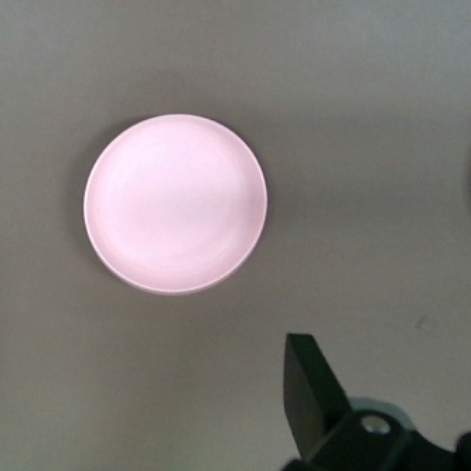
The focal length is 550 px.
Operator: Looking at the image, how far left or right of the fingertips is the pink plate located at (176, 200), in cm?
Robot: right 2.7
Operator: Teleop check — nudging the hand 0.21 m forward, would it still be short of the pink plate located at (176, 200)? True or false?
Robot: true
